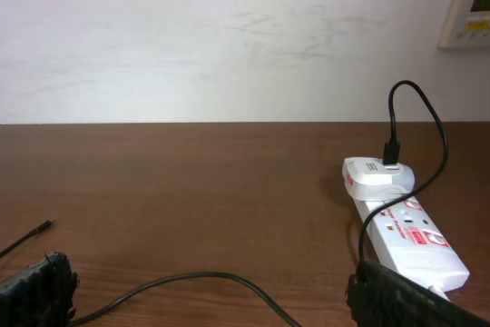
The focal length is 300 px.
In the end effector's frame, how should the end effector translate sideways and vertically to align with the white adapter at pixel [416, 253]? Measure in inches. right: 7.3; down: 4.7
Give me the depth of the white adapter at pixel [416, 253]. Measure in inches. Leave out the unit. 10.7
